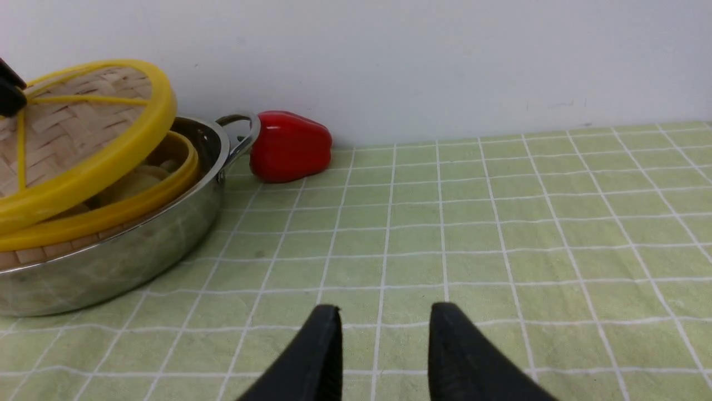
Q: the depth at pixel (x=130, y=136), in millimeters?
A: Pixel (x=130, y=136) sits about 346 mm away.
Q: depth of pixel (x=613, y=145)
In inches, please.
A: It's 21.0 in away.
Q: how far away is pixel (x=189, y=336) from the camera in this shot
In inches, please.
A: About 14.1 in.
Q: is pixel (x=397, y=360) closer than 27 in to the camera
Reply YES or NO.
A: YES
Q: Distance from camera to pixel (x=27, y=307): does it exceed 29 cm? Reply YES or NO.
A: YES
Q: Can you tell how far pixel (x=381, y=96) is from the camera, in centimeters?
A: Somewhere near 56.5 cm.
